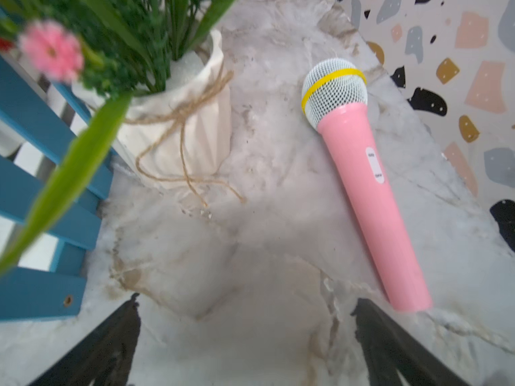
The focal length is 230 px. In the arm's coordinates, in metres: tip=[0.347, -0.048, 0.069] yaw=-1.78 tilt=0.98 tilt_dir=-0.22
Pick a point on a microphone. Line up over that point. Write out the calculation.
Microphone: at (334, 90)
Going straight down, the gripper lands at: (248, 314)
Gap right in the picture ≈ 0.061 m
Gap up in the picture ≈ 0.136 m
Picture right, in the arm's axes = (cos(yaw), sin(yaw)) = (cos(-1.78), sin(-1.78)) = (-0.208, -0.978)
Picture up, in the arm's axes = (-sin(yaw), cos(yaw)) = (0.978, -0.208)
Move = gap right * picture right + gap up * picture up = 0.061 * (-0.208, -0.978) + 0.136 * (0.978, -0.208) = (0.120, -0.088) m
Target = tip + move = (0.347, -0.048) + (0.120, -0.088) = (0.467, -0.136) m
Distance to move = sqrt(0.120^2 + (-0.088)^2) = 0.149 m
Lined up before moving (within 0.02 m)? 0.149 >= 0.02, so no
